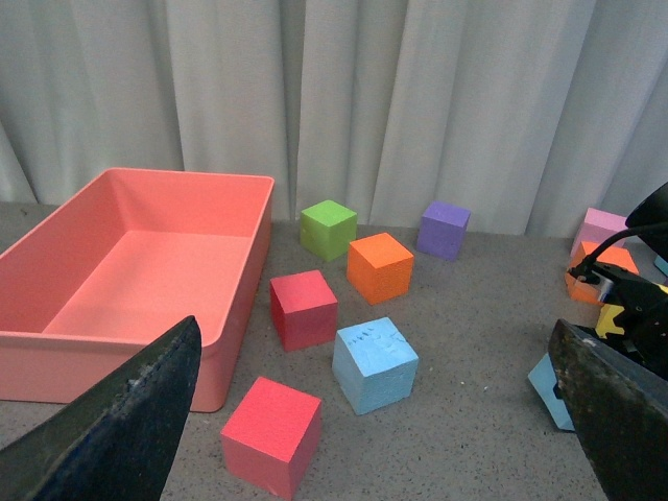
In the actual world, the spot at pixel (552, 208) is how far from the spot at pixel (363, 103)?
0.360 metres
Not the pixel distance, the real one: how far is the spot at pixel (96, 236) from the spot at pixel (649, 84)?
0.781 metres
Find the depth of the spot at pixel (552, 208).
0.690 metres
Estimate the distance between the camera and the spot at pixel (33, 217).
0.674 metres
The spot at pixel (33, 217) to the spot at pixel (493, 315), how far?
0.722 metres
